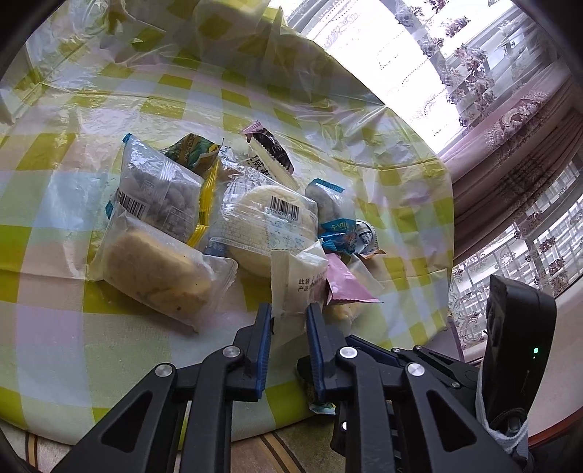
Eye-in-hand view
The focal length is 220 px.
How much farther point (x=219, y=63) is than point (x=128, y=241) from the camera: 240 millimeters.
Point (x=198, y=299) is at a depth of 115 millimeters.
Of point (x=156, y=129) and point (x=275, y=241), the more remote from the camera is point (x=156, y=129).
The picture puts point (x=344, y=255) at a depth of 216 millimeters.
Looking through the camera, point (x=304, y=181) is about 282 millimeters away.
